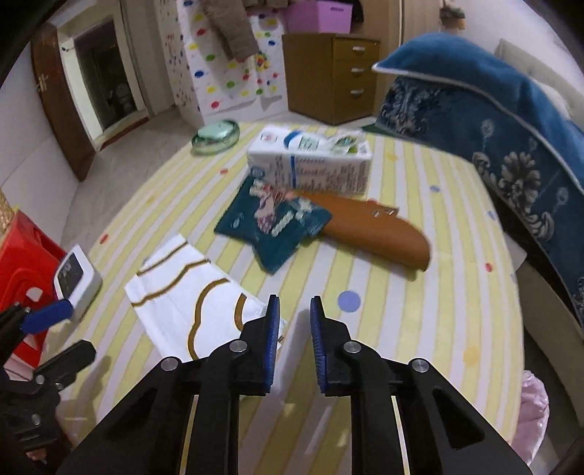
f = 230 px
Point to a teal snack wrapper, then give the depth in millimeters.

(270, 223), 158mm

From this vantage point, how far off is the spot at pixel (240, 97) in millimeters?

Roughly 1138mm

Give a pixel on a striped table, and its distance along the optical axis in millimeters.

(402, 329), 123mm

So how far away from us is the spot at pixel (388, 98) in this picture in millimeters?

Roughly 389mm

Which is the closer of the two, the spot at pixel (448, 211) or the brown case?

The brown case

